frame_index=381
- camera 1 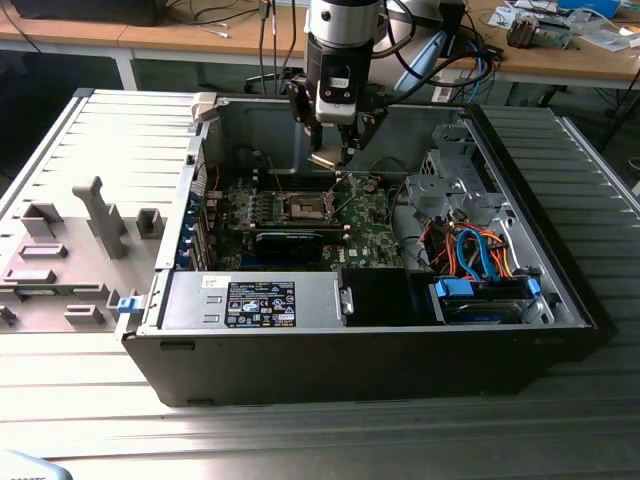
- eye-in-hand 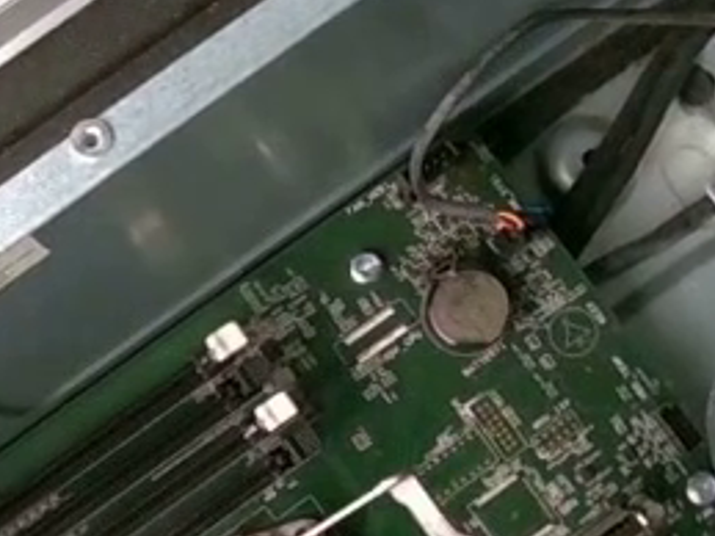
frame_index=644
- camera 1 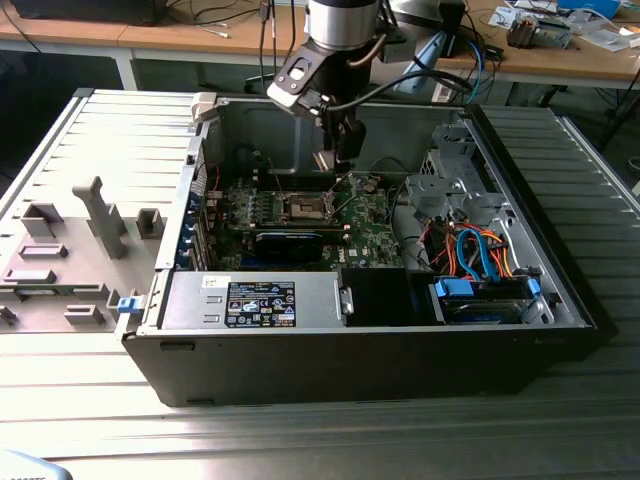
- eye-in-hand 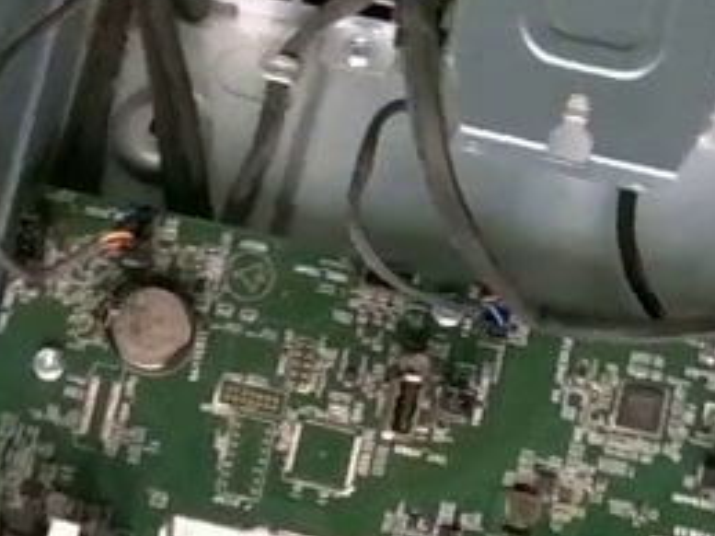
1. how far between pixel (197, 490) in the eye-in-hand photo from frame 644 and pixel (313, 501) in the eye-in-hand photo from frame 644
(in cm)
About 2.9 cm
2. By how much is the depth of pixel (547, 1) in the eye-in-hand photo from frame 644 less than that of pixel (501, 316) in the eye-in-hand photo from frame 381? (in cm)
7.2 cm
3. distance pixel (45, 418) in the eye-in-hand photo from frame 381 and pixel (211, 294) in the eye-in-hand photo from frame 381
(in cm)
About 5.3 cm
